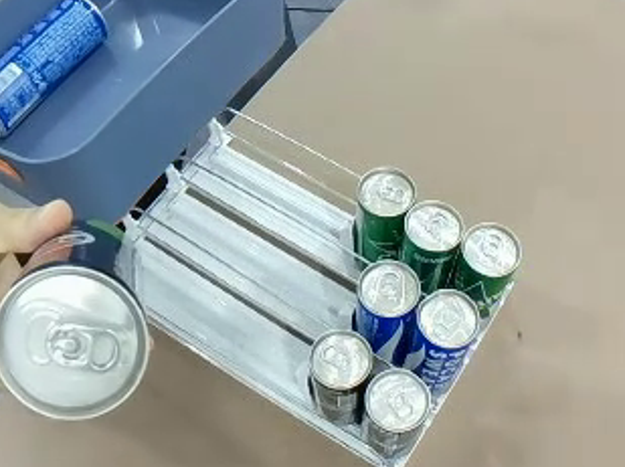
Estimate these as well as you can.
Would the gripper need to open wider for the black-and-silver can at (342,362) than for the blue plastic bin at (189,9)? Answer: No
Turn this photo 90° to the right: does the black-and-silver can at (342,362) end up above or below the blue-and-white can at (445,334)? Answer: Above
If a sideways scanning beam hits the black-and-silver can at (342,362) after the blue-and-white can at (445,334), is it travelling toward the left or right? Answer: Left
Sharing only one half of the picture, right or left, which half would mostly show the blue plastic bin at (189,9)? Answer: Left
